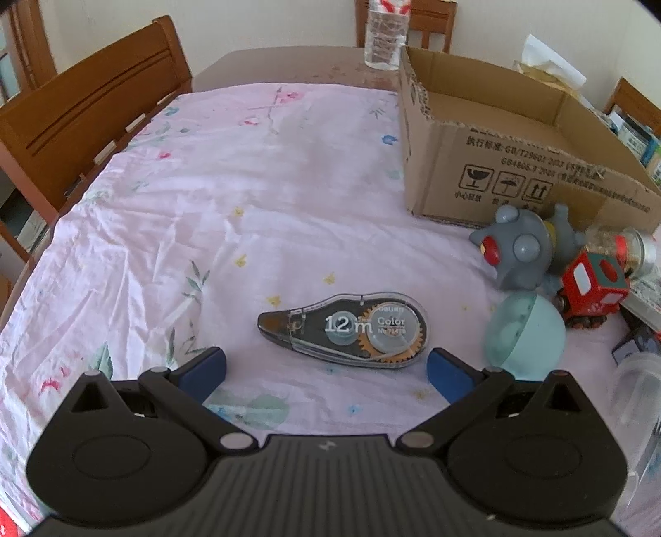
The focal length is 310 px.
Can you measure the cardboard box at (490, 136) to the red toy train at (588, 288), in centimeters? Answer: about 10.4 centimeters
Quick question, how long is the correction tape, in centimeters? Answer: about 8.6 centimeters
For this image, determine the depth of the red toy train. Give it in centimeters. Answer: about 12.8 centimeters
